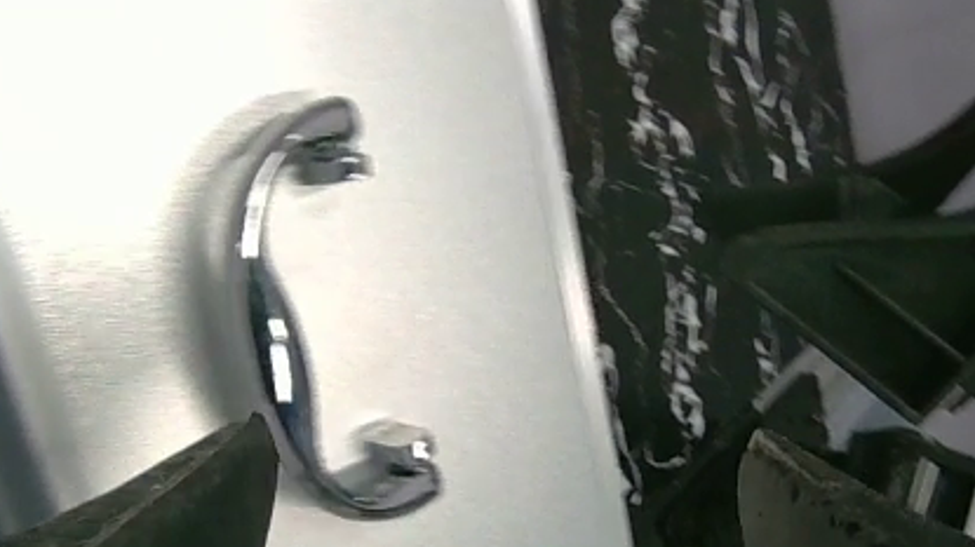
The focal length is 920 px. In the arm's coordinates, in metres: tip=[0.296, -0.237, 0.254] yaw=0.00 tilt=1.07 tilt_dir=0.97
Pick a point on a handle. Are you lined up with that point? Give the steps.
Handle: pixel (395, 477)
Spot straight below the gripper: (289, 403)
Gap right in the image ≈ 0.033 m
Gap up in the image ≈ -0.022 m
Image right, in the arm's axes = (cos(yaw), sin(yaw)) = (cos(0.00), sin(0.00)) = (1.000, 0.000)
Image up, in the arm's axes = (-sin(yaw), cos(yaw)) = (0.000, 1.000)
Move = gap right × image right + gap up × image up = 0.033 × (1.000, 0.000) + (-0.022) × (0.000, 1.000) = (0.033, -0.022) m
Goal = tip + move = (0.296, -0.237) + (0.033, -0.022) = (0.329, -0.259) m
Distance to move = √(0.033² + (-0.022)²) = 0.040 m
Lined up (within 0.02 m)? 0.040 ≥ 0.02, so no
